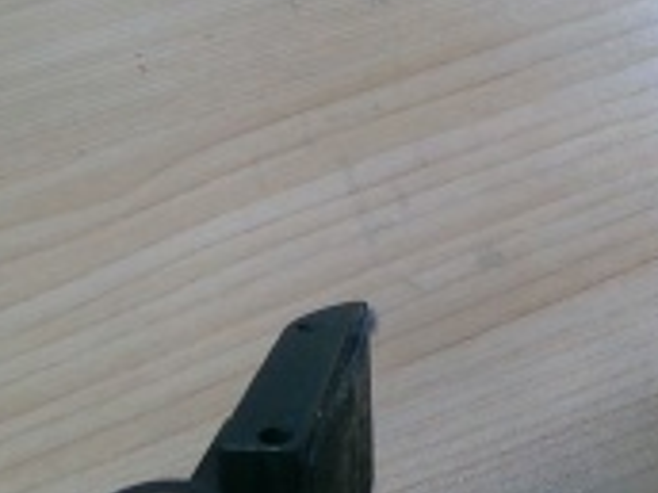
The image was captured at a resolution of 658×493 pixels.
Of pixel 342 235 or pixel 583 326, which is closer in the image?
pixel 583 326

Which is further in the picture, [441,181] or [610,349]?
[441,181]

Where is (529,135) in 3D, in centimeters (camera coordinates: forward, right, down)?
(18.1, 4.4, -2.4)

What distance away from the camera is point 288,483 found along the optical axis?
0.07 metres

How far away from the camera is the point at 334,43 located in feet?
0.72

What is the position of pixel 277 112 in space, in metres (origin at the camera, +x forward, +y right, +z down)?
(0.206, -0.011, -0.032)

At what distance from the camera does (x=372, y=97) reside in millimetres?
201

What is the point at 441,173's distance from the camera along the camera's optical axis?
0.18m

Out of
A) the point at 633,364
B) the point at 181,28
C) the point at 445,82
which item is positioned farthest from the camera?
the point at 181,28

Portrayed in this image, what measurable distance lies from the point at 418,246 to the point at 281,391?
0.297 feet

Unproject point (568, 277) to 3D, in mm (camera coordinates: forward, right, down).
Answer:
(154, 46, 6)

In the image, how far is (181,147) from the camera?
0.677ft

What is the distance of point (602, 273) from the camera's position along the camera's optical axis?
15.3cm

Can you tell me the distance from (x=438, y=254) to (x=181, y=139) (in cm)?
7.5

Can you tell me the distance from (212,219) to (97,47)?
0.08m

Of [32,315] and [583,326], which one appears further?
[32,315]

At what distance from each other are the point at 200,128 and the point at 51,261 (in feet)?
0.15

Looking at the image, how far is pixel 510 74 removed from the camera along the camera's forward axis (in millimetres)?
195

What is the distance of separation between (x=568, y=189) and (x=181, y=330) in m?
0.08

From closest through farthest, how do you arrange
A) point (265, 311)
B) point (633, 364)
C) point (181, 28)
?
point (633, 364)
point (265, 311)
point (181, 28)

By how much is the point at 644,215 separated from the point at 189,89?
0.12 meters

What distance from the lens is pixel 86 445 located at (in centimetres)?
15.8

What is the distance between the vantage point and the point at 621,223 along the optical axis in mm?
159
